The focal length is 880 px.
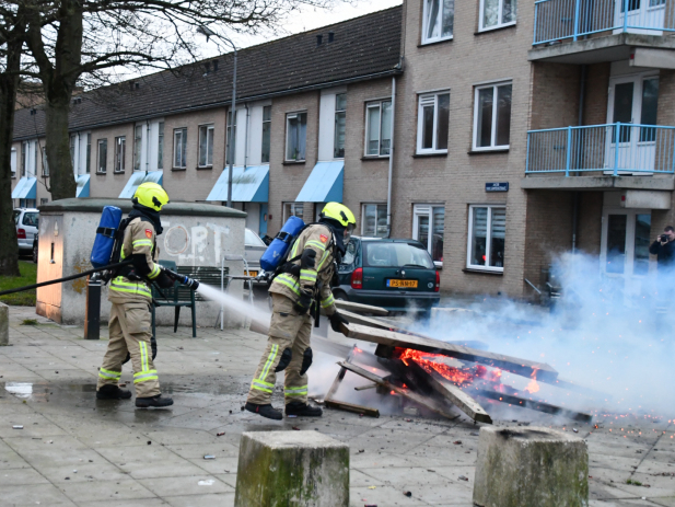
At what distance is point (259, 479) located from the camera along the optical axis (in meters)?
4.70

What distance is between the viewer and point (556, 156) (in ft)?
74.1

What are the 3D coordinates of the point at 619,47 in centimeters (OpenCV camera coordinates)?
(649, -473, 2069)

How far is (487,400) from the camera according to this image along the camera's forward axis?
8.25 meters

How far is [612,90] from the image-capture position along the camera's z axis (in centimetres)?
2247

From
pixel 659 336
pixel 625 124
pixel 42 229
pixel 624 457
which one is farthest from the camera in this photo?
pixel 625 124

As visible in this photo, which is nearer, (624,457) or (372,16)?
(624,457)

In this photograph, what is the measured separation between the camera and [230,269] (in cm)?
1345

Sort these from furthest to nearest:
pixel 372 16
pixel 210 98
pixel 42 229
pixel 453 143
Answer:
pixel 210 98, pixel 372 16, pixel 453 143, pixel 42 229

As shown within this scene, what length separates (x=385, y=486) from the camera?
18.3ft

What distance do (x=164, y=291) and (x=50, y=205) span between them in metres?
2.14

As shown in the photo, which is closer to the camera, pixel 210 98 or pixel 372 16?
pixel 372 16

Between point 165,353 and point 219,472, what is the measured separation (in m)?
5.29

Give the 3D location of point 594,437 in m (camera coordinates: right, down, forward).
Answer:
(2.14, 1.53, 7.48)

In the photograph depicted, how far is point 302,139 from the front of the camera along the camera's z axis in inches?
1248

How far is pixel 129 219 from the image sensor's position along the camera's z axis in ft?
25.4

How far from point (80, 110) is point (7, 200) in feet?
99.3

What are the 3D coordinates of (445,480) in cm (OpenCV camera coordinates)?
(71, 148, 583)

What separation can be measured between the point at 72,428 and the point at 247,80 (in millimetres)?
29353

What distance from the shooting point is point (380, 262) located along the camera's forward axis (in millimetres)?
16383

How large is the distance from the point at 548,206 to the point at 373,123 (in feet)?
24.2

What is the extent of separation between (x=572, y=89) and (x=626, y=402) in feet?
52.8

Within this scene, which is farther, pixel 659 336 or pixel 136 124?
pixel 136 124
